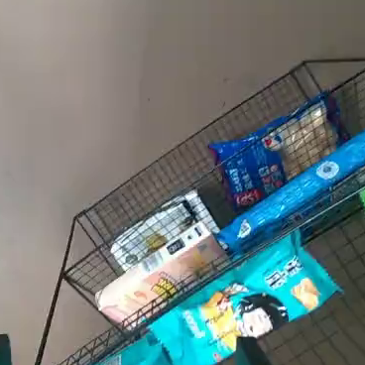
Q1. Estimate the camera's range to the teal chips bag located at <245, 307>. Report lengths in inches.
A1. 9.6 in.

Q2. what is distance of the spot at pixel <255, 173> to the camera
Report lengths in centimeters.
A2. 57.1 cm.

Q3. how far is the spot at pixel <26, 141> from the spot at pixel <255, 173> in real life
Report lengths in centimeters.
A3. 36.9 cm.

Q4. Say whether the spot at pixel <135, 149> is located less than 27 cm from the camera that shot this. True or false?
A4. False.

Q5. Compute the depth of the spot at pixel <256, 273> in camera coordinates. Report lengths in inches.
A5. 9.6 in.

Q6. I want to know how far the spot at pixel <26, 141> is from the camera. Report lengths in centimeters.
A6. 61.6 cm.

